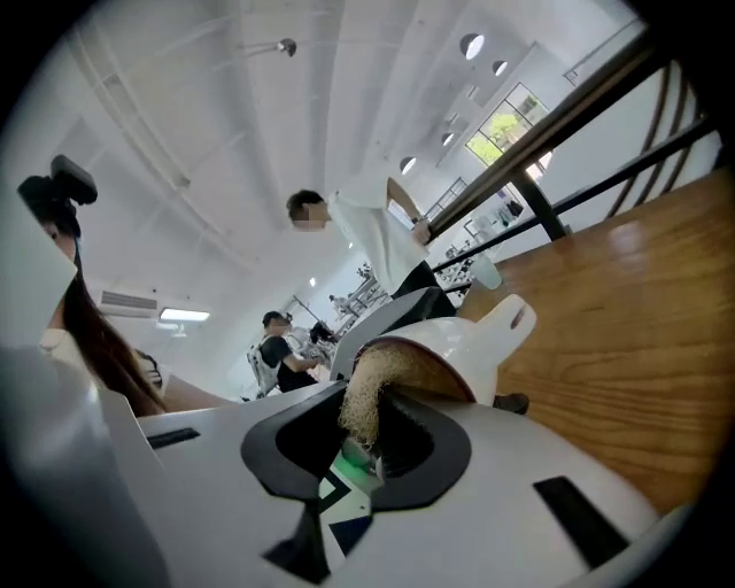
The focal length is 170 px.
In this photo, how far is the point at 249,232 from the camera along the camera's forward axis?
2.868 meters

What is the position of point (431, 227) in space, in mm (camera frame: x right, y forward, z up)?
(313, 754, 320)

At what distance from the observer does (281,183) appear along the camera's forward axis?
2661 mm

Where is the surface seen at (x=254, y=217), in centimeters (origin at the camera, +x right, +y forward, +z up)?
(-201.4, 271.9, 144.2)

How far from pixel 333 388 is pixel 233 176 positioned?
3137 mm

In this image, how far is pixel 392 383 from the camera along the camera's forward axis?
0.094 m

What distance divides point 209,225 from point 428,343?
331.9 cm

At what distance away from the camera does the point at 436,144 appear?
4.130 metres

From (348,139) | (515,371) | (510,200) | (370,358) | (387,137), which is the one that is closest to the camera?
(370,358)

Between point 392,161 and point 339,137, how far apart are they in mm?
2128

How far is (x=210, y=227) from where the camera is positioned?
2094mm

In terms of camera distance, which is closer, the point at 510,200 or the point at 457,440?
the point at 457,440

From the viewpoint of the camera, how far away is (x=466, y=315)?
0.538 metres

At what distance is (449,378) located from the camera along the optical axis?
82mm

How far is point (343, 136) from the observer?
106.49 inches

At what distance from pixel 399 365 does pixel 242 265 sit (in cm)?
414.6

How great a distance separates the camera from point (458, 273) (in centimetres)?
407.5

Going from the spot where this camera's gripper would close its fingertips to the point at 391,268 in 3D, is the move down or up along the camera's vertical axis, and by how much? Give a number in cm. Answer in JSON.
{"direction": "up", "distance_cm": 20.2}

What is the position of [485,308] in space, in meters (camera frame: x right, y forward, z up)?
(0.378, 0.480, -0.038)

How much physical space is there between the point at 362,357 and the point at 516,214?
21.501ft

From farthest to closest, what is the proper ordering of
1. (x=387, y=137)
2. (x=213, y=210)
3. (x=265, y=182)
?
1. (x=387, y=137)
2. (x=265, y=182)
3. (x=213, y=210)

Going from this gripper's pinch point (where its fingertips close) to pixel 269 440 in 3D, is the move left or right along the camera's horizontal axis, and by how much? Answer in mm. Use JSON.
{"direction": "left", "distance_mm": 26}

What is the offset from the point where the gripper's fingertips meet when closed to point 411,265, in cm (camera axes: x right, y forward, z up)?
(24.8, 75.5, 20.8)

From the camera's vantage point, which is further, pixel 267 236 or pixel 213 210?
pixel 267 236

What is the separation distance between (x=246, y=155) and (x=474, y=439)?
318.2 cm

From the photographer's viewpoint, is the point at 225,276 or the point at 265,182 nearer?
the point at 265,182

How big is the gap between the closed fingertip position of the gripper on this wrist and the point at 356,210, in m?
0.887
